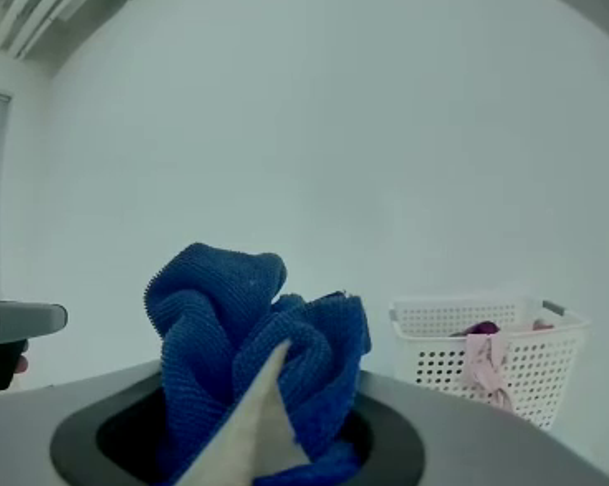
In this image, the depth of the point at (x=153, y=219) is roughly 80.9 centimetres.
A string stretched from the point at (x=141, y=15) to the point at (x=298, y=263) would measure 146.1 centimetres.
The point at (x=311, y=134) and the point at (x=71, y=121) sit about 145.4 centimetres from each other.
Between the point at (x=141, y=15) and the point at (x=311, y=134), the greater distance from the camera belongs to the point at (x=141, y=15).
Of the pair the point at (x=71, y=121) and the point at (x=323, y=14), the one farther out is the point at (x=71, y=121).
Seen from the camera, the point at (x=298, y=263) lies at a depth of 69.3 centimetres.
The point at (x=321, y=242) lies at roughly 67.4 centimetres from the camera.
